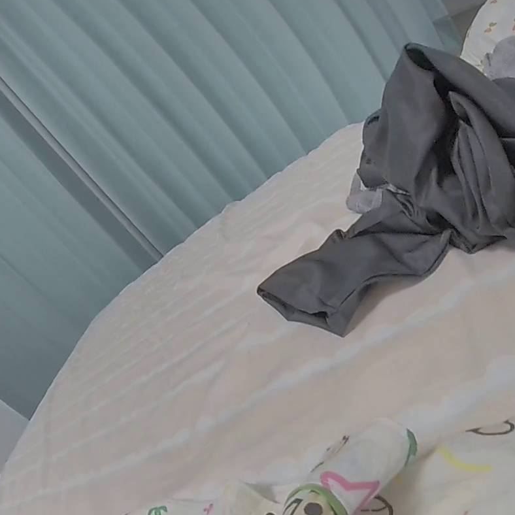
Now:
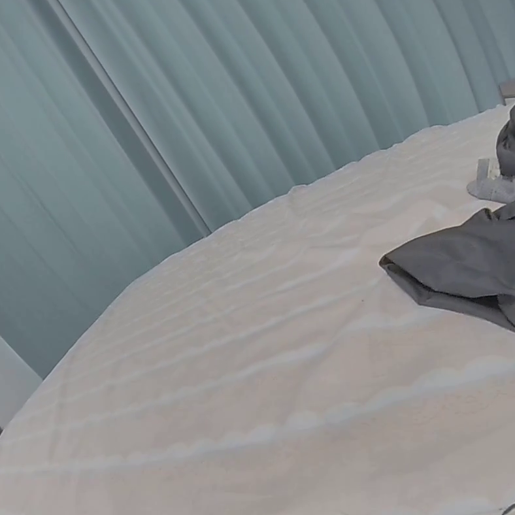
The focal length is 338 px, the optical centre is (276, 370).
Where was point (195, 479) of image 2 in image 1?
[141, 476]
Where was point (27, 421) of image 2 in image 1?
[20, 460]
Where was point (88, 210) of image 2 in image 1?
[45, 253]
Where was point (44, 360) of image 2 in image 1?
[27, 402]
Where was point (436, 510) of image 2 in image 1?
[265, 470]
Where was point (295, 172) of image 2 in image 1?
[230, 187]
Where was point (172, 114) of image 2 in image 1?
[107, 152]
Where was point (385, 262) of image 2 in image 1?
[260, 290]
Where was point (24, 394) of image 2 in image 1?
[14, 437]
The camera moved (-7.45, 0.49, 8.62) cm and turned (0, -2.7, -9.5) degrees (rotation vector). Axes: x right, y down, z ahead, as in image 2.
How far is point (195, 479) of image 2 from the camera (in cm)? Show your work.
Same point in image 1: (141, 476)
Lens distortion: too large to triangulate
Depth by eye ≈ 22.4 cm
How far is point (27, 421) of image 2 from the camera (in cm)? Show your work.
Same point in image 1: (20, 460)
Lens distortion: too large to triangulate
Depth by eye ≈ 61.6 cm
